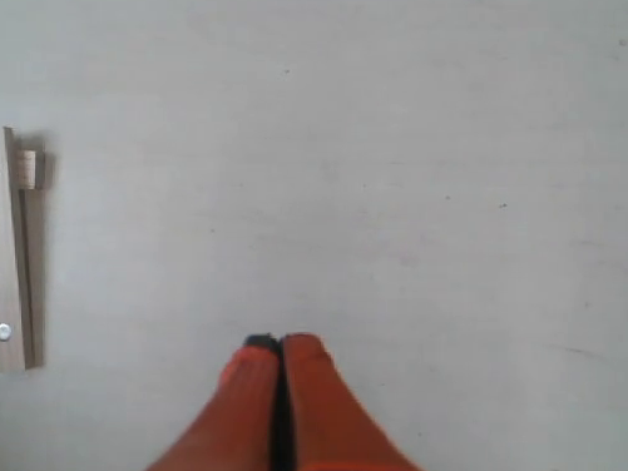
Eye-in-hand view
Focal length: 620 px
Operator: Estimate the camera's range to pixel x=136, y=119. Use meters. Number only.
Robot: 0.278
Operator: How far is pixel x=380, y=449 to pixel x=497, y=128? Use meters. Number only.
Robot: 0.199
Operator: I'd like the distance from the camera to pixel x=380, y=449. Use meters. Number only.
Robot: 0.080
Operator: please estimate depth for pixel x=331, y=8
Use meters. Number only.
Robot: 0.267
